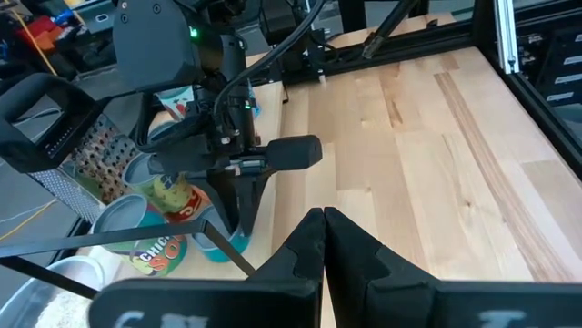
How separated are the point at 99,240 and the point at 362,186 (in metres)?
0.313

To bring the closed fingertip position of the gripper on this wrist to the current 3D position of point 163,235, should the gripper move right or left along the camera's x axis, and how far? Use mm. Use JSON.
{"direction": "left", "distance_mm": 104}

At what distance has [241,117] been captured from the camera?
0.279 metres

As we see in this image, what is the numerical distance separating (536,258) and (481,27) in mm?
434

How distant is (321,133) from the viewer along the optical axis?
1.675ft

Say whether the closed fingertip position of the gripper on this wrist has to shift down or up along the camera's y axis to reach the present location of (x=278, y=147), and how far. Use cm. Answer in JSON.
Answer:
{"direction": "up", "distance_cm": 3.8}

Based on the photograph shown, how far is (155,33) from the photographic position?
0.659 ft

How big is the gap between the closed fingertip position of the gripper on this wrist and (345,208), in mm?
298

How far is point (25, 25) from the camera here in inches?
71.07

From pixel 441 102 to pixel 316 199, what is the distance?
0.888 ft

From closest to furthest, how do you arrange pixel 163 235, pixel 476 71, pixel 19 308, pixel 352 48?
pixel 163 235 < pixel 19 308 < pixel 476 71 < pixel 352 48

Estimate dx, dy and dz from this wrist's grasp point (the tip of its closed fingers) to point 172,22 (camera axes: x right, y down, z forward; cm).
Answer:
(-9.2, -11.7, 8.9)

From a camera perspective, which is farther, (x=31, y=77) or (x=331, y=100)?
(x=331, y=100)

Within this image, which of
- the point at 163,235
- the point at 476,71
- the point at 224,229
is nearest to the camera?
the point at 163,235

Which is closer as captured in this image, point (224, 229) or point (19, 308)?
point (224, 229)

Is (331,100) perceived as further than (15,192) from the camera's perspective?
No

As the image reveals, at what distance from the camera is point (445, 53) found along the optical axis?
574 millimetres

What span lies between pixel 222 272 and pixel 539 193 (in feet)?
1.250

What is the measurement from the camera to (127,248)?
301 mm

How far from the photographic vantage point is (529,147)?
1.273ft

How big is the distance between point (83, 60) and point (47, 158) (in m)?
4.266

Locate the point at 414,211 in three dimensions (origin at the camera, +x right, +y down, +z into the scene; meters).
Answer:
(0.152, 0.056, 0.369)

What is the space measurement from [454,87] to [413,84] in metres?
0.068

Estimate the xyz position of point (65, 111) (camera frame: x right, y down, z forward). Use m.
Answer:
(-0.286, -0.070, 0.364)

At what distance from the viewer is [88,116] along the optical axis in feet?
1.249

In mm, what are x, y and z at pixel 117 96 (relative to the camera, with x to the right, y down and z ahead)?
(-1657, -670, 2754)

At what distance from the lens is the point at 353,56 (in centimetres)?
61.1
